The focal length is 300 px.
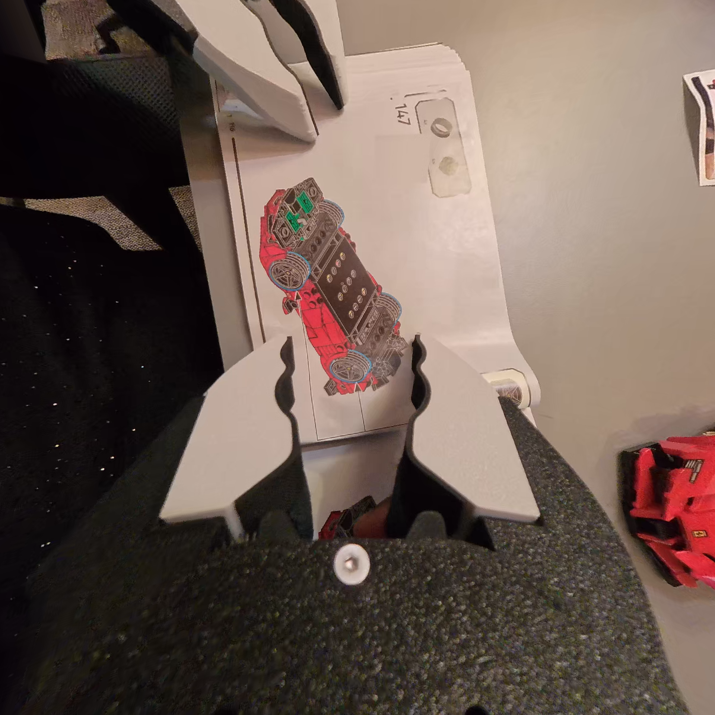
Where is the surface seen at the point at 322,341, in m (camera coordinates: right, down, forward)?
(-0.017, -0.008, 0.144)

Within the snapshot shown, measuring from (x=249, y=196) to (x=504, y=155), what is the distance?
13.7 centimetres

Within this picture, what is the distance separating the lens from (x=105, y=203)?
2.204 ft

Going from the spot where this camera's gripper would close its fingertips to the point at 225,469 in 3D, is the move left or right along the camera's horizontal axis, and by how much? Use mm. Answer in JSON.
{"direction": "left", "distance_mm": 29}

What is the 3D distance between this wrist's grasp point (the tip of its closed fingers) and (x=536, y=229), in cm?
11.4

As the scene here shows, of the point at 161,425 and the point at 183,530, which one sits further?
the point at 161,425

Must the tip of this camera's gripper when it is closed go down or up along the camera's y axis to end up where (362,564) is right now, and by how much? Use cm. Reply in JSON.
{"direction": "down", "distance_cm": 4.4}

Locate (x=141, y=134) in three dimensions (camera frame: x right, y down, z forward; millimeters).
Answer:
(-147, -152, 205)

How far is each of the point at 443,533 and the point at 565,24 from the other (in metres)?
0.267

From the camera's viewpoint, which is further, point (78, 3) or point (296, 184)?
point (78, 3)

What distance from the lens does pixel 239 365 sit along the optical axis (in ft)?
0.342

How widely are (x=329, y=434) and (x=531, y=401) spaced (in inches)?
3.69

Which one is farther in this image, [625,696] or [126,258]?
[126,258]

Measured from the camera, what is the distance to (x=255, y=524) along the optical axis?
6.7 centimetres

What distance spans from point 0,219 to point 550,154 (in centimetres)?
30.6

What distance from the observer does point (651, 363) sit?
0.505 ft

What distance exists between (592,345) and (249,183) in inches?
7.61

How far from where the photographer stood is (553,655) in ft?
0.135

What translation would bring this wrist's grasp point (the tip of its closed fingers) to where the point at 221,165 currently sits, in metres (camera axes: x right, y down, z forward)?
(-0.069, -0.091, 0.012)

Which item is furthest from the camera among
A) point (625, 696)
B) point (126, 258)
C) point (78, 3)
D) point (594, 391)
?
point (78, 3)

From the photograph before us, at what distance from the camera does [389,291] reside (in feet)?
0.487

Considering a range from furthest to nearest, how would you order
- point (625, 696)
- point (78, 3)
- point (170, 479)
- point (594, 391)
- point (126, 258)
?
point (78, 3) → point (126, 258) → point (594, 391) → point (170, 479) → point (625, 696)

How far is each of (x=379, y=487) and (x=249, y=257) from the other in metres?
0.126

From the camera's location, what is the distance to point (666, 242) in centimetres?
16.0

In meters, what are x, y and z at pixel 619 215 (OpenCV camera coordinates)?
(0.140, -0.076, 0.161)

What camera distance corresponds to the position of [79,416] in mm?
149

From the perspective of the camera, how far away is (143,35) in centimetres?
12.0
